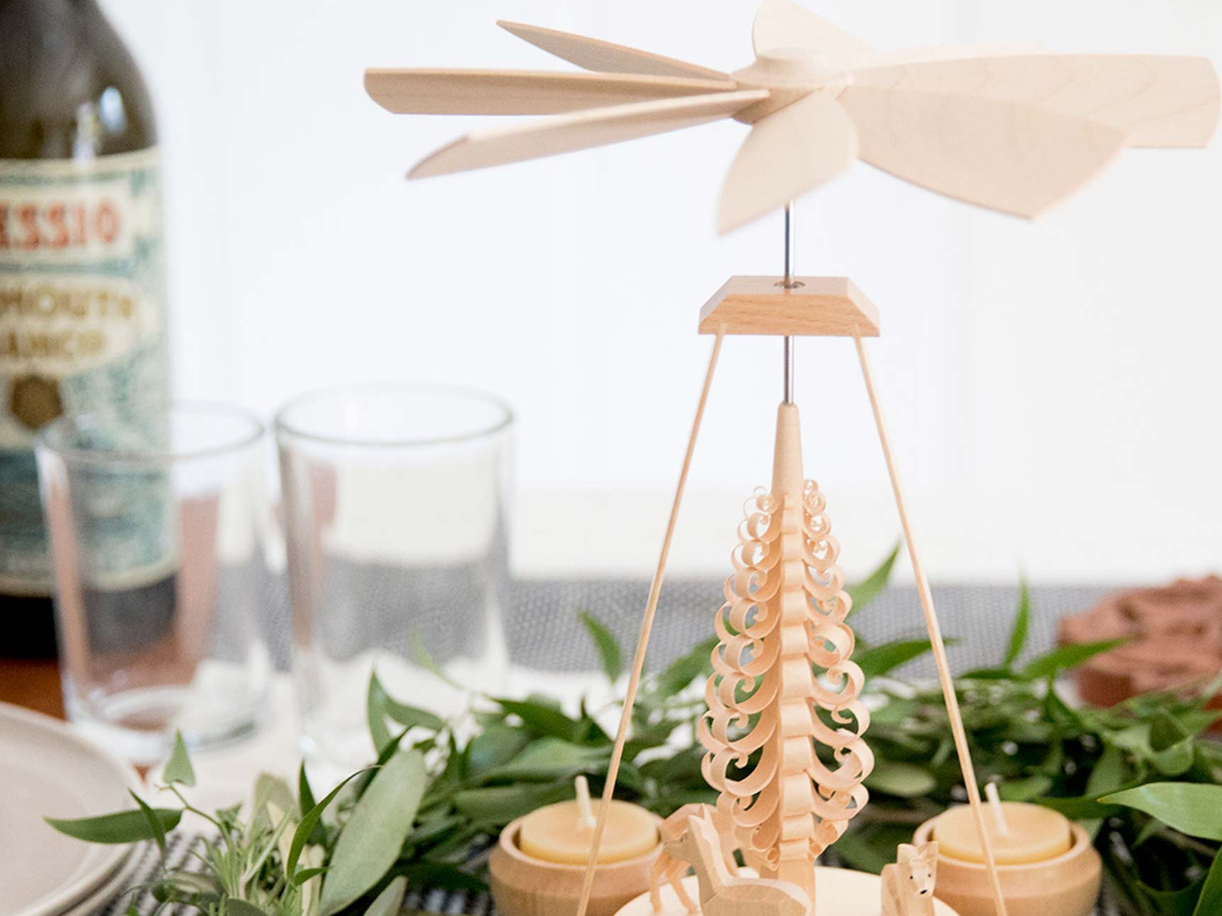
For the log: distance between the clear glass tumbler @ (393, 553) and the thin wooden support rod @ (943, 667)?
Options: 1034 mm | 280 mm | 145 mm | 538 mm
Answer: 280 mm
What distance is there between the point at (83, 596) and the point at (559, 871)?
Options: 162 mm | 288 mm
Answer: 288 mm
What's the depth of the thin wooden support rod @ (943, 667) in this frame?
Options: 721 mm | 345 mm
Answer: 721 mm
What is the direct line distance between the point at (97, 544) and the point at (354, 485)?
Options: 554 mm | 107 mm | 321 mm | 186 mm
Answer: 107 mm
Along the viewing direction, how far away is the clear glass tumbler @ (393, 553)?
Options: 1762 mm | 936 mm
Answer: 936 mm
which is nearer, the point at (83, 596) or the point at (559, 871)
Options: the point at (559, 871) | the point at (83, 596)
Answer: the point at (559, 871)
